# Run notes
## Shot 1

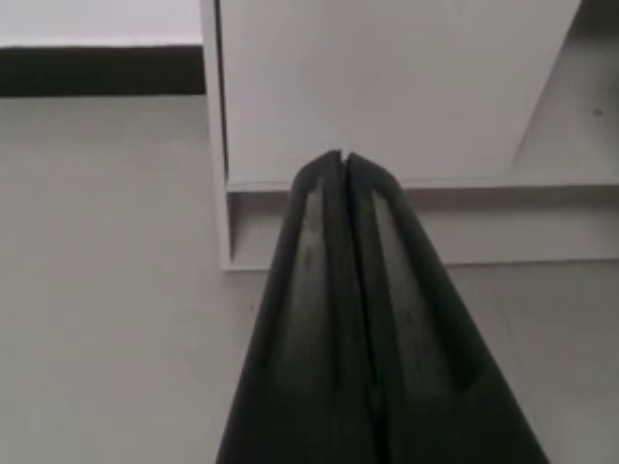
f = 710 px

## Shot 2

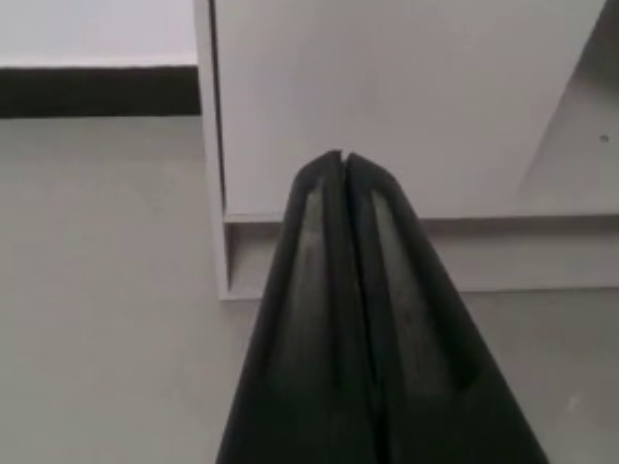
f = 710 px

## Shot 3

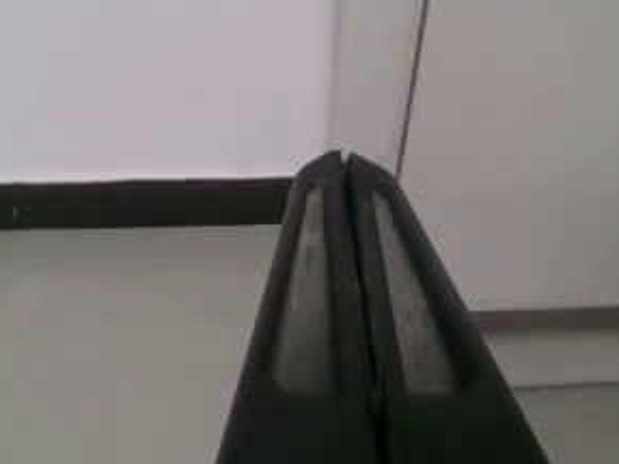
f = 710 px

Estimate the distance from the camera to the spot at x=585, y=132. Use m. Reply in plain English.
Estimated at 0.574 m.

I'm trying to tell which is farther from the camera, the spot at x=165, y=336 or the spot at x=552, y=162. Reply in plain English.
The spot at x=165, y=336 lies farther out.

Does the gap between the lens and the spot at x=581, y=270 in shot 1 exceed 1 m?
no

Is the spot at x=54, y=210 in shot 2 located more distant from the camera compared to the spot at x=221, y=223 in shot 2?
yes

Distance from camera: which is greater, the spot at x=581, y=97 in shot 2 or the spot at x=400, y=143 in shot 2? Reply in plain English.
I think the spot at x=581, y=97 in shot 2.

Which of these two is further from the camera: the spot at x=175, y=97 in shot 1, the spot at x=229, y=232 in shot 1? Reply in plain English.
My answer is the spot at x=175, y=97 in shot 1.

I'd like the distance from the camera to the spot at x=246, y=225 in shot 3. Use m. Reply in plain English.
0.950 m, roughly.

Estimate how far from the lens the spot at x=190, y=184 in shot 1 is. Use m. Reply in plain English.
Its depth is about 0.828 m.

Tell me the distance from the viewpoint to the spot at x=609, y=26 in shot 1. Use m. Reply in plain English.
The depth is 0.819 m.

